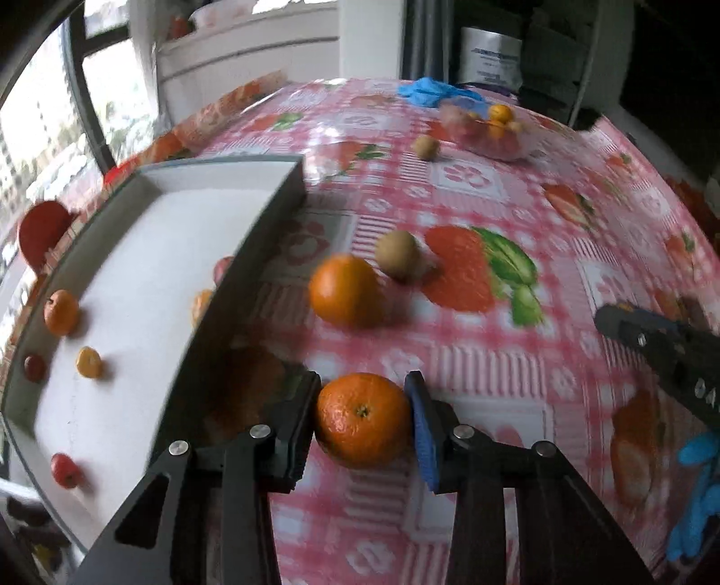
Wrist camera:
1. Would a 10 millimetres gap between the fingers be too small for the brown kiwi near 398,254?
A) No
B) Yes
B
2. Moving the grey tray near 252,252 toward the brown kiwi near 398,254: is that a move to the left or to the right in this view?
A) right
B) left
A
